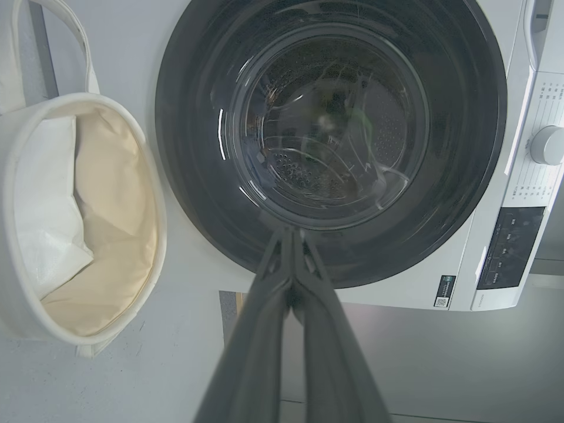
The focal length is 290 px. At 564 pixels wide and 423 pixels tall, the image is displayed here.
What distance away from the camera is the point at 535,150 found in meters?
0.385

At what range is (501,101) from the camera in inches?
13.08

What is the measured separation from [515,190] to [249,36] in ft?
1.482

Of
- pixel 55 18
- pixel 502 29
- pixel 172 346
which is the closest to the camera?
pixel 502 29

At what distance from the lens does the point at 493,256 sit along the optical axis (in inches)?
18.13

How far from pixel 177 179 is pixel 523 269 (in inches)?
23.18

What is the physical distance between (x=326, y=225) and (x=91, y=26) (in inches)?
18.70

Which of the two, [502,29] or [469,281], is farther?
[469,281]

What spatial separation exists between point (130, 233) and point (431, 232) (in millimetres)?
488

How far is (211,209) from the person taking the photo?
1.553 feet

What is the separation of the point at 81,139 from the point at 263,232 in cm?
31.2

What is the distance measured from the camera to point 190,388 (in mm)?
1203

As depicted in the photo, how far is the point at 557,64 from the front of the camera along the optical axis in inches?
13.05

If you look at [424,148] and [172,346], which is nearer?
[424,148]

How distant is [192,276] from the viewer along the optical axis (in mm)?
584

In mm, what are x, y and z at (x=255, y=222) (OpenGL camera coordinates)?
(-43, -18, -489)

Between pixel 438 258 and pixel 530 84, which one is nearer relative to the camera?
pixel 530 84

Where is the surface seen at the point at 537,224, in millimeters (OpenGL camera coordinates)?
(407, -21, -427)

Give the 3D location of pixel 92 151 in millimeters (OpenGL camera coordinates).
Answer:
(-296, 95, -463)

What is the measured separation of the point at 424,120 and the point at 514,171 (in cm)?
15.8

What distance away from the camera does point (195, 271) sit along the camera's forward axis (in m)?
0.580

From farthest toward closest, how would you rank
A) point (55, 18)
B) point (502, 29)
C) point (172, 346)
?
point (172, 346) → point (55, 18) → point (502, 29)

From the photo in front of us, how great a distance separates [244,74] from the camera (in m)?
0.425
